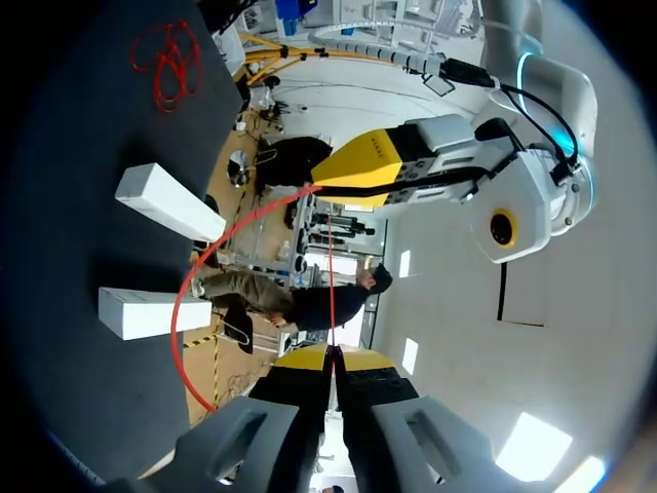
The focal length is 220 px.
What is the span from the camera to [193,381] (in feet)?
4.670

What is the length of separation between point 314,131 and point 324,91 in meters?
0.889

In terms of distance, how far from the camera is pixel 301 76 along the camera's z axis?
1.848 m

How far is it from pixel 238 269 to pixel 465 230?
274.9 cm

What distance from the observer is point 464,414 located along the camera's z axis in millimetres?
1413

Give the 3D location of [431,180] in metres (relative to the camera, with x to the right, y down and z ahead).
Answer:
(0.068, -0.049, 0.134)

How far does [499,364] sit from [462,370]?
24.54 inches

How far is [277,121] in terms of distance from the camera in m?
2.546

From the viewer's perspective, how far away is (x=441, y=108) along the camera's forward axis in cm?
199.6

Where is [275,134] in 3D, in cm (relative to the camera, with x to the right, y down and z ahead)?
(-78.3, -157.2, 252.4)

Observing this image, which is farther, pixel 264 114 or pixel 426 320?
pixel 426 320

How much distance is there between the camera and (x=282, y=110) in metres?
2.475

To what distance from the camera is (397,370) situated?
3771mm

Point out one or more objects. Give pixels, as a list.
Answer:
- red tape (172, 326)

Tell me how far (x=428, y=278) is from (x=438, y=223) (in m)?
0.935

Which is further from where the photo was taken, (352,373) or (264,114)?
(264,114)

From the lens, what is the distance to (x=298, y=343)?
216.7 centimetres

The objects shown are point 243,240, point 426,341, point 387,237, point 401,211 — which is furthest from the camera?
point 387,237
